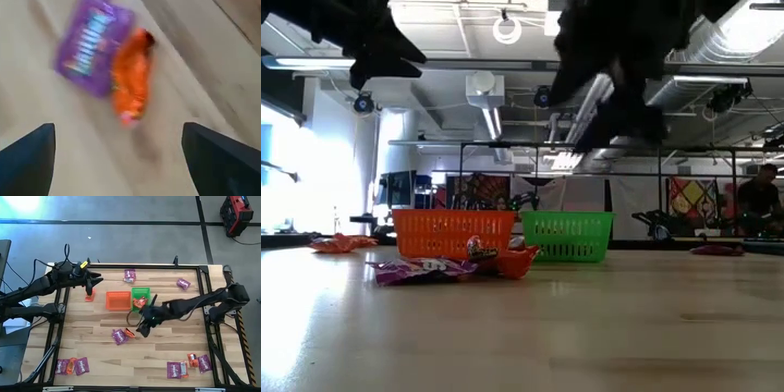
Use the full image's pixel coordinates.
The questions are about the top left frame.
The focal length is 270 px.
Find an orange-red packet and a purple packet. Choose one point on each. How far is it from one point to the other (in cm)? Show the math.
Orange-red packet: at (130, 80), depth ~ 22.1 cm
Purple packet: at (92, 43), depth ~ 25.2 cm
Gap across the image ~ 4.8 cm
Depth gap = 25.2 - 22.1 = 3.1 cm
Straight-line distance = sqrt(gap across the image**2 + depth gap**2) = sqrt(4.8**2 + 3.1**2) = 5.7 cm
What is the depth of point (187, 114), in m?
0.21
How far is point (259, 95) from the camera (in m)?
0.19
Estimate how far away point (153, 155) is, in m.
0.22
